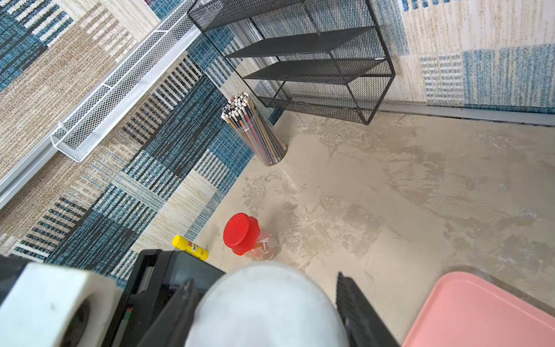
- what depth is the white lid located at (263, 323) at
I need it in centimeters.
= 8.1
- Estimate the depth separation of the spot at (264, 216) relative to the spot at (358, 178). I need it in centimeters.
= 8.3
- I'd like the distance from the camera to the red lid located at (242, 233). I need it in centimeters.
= 48.1
